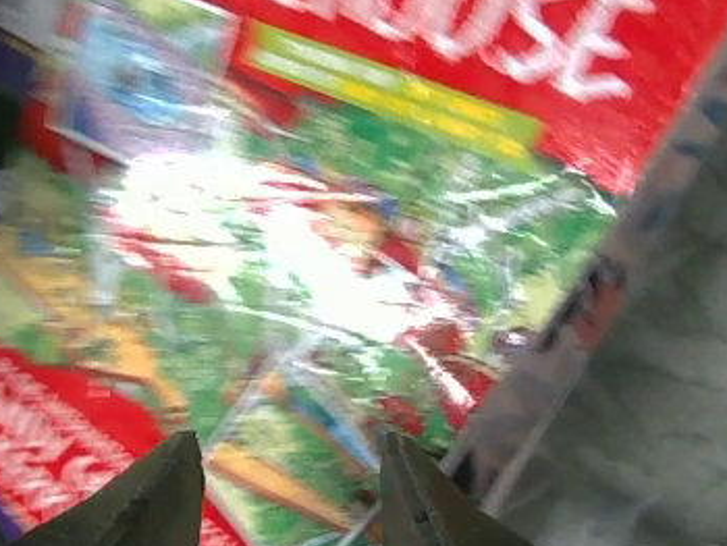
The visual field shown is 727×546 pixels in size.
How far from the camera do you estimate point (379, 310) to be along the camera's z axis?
0.507 ft

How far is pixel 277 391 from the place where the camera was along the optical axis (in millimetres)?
167

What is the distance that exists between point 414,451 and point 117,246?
0.302 feet

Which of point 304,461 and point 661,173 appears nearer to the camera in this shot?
point 661,173

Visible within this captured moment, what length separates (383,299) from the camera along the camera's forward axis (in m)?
0.154

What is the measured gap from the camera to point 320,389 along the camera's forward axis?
16.1cm

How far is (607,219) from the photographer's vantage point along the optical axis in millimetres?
133

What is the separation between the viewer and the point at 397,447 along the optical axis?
132mm

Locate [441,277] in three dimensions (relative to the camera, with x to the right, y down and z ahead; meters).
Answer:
(0.014, 0.001, 0.148)

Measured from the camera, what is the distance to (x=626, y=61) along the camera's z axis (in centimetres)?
12.9

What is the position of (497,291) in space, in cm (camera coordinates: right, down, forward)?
(2.3, 0.3, 14.2)

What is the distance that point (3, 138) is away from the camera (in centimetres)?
23.4

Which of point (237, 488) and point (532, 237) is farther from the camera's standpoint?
point (237, 488)

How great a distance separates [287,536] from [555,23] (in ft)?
0.358

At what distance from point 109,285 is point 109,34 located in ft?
0.183

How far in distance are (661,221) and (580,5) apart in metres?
0.052

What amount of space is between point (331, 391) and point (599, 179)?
64 mm

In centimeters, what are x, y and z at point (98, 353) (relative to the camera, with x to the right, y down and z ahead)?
(-6.3, 1.9, 19.0)

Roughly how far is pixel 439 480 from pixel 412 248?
5.0cm

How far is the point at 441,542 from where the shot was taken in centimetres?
9.0

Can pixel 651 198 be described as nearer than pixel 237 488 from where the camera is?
Yes
